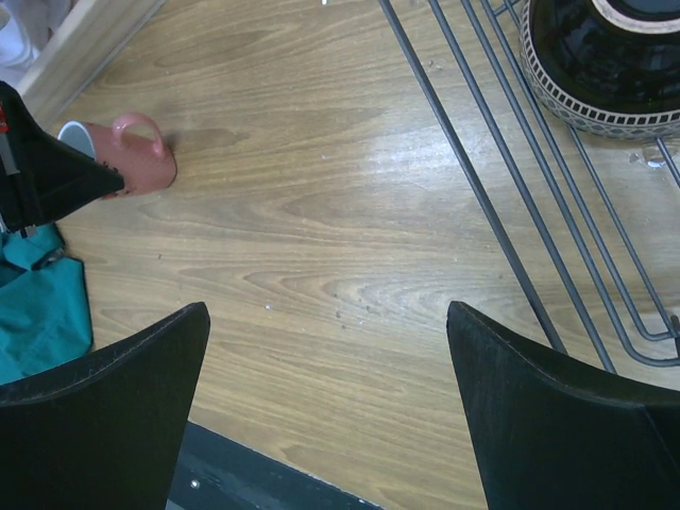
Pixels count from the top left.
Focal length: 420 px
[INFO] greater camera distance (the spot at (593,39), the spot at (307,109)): The spot at (307,109)
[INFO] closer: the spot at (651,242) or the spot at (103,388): The spot at (103,388)
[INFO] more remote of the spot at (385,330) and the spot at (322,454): The spot at (322,454)
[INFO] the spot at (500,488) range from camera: 9.9 cm
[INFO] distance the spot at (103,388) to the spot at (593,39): 19.9 cm
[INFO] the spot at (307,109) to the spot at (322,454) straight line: 30.0 cm
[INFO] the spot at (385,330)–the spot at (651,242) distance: 17.9 cm
